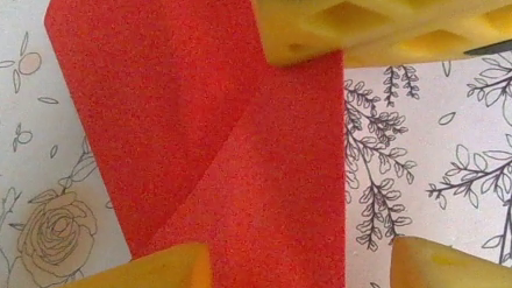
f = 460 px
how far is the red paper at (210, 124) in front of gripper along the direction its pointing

5.0 cm.

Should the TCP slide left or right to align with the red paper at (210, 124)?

left

